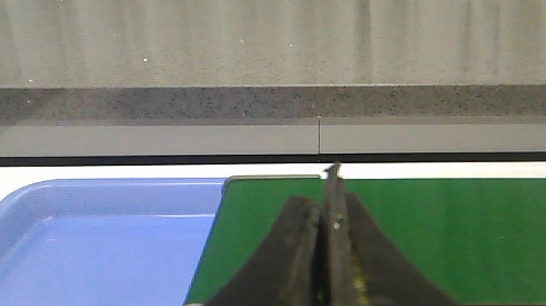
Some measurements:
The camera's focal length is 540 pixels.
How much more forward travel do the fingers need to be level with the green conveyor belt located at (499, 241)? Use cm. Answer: About 20.4 cm, forward only.
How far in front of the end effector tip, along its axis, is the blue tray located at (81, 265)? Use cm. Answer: 27.1 cm more.
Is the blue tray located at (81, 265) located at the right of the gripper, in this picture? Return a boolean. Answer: false
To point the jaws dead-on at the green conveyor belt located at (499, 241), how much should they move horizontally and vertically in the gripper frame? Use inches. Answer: Go 4.7 in to the right and 5.3 in down.
